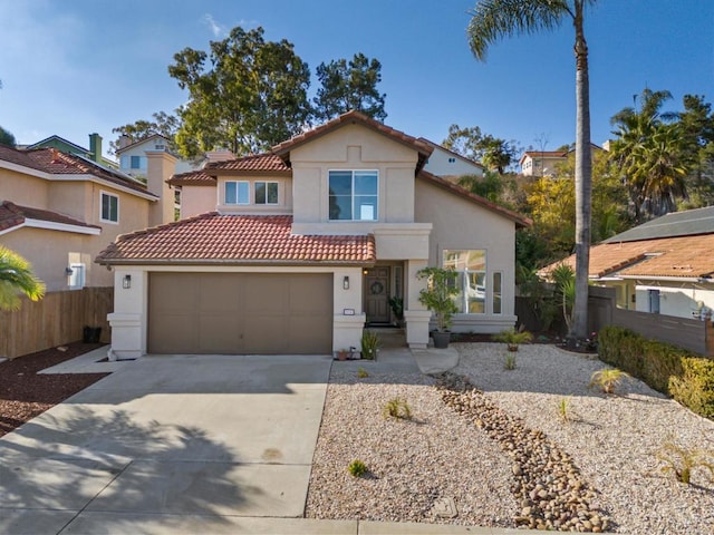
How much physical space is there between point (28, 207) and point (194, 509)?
15.7 meters

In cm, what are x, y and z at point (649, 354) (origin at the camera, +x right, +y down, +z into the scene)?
(666, 199, 863)

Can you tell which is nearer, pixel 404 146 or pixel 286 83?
pixel 404 146

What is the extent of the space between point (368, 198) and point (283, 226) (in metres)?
3.00

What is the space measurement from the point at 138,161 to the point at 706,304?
153 feet

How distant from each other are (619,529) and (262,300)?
9212 mm

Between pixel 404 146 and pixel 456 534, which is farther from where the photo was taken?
pixel 404 146

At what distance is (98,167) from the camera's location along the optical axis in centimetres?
1862

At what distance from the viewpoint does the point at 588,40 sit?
12539mm

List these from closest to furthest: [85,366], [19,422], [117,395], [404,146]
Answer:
1. [19,422]
2. [117,395]
3. [85,366]
4. [404,146]

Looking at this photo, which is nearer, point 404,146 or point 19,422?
point 19,422

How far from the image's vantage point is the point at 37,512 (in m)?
4.23

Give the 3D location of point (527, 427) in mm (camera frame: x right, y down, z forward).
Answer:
(2875, 2705, 6414)

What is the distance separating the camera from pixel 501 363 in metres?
10.4

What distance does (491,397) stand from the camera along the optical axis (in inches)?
308

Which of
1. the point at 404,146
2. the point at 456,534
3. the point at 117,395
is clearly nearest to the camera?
the point at 456,534

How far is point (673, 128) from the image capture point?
26.1 m

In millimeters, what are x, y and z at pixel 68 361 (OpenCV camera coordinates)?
(-8067, 2637, 10617)

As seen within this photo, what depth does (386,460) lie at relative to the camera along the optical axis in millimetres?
5242

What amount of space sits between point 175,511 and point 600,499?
4937mm

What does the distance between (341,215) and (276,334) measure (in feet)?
14.4

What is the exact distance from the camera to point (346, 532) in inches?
156

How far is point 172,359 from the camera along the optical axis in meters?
10.6
